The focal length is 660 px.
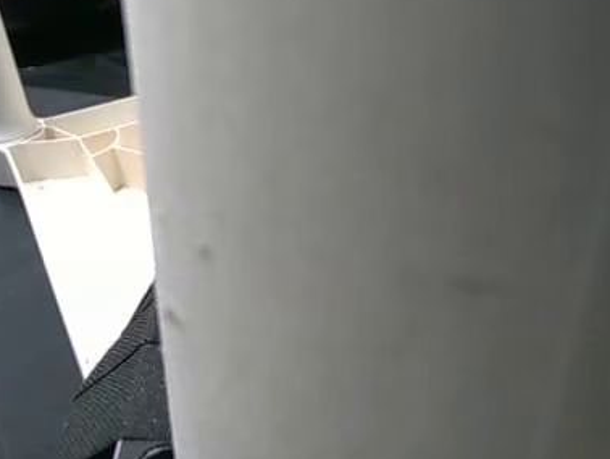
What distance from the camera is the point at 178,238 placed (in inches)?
2.08

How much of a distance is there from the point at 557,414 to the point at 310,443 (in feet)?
0.064

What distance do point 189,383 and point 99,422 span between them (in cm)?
1.8

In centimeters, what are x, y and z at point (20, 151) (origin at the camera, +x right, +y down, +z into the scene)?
(-21.0, -5.7, 46.2)

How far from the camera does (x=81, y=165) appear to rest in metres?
0.454

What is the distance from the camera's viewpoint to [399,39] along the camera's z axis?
40 mm

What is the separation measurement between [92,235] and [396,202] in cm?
36.7

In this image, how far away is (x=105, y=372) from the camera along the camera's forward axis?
0.074m

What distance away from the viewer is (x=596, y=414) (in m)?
0.054

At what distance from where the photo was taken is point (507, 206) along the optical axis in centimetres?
4.5

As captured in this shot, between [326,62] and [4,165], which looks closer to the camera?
[326,62]

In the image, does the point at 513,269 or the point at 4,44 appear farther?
the point at 4,44

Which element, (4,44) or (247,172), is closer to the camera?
(247,172)

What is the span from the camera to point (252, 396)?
0.056m

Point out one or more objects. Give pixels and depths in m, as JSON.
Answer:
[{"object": "leg", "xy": [428, 165], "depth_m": 0.044}]

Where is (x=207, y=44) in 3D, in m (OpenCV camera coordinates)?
(-0.007, -0.013, 0.044)

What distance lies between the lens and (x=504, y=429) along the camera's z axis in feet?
0.176
